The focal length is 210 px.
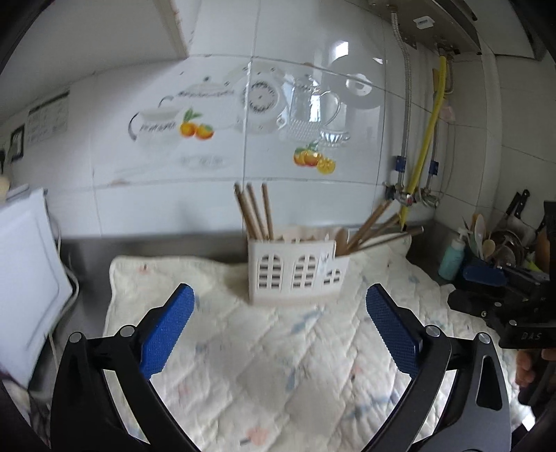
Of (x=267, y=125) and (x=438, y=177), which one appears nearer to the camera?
(x=267, y=125)

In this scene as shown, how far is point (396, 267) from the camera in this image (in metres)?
0.537

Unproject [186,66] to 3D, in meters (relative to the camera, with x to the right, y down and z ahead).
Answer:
(-0.172, -0.291, 0.288)

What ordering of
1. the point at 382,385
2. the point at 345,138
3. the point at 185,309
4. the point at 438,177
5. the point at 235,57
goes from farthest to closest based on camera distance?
the point at 438,177 > the point at 345,138 > the point at 235,57 > the point at 382,385 > the point at 185,309

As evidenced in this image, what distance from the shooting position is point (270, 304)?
0.388 metres

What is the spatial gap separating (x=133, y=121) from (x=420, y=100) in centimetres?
71.8

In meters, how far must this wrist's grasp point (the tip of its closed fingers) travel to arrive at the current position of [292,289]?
0.265

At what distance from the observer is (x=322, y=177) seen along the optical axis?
45.1 centimetres

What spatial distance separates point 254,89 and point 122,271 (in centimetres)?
44.7

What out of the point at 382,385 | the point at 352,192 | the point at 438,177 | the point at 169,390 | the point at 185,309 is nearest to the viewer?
the point at 185,309

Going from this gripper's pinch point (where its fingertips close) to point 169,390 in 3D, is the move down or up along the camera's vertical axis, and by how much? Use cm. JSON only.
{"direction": "down", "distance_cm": 18.9}

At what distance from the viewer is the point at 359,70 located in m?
0.375

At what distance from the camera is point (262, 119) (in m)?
0.371

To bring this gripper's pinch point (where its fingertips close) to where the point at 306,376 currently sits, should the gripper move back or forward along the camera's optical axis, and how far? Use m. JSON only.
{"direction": "forward", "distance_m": 0.120}

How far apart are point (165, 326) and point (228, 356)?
0.828 ft

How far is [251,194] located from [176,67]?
293mm

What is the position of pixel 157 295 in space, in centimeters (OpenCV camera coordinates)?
(-25.0, 14.3, 36.8)

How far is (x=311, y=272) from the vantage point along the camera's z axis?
37.4cm

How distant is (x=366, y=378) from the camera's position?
238 mm

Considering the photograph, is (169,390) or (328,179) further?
(328,179)

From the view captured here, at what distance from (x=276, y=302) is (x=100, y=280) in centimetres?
42.3

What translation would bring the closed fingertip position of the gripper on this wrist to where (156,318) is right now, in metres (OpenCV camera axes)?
(-0.052, 0.005, -0.057)

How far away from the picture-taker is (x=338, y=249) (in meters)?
0.415

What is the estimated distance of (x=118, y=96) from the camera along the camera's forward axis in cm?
26.3

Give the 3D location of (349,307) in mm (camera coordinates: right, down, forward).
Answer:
(140, 167, 396)

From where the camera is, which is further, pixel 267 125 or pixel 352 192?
pixel 352 192

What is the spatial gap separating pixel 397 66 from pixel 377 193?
367mm
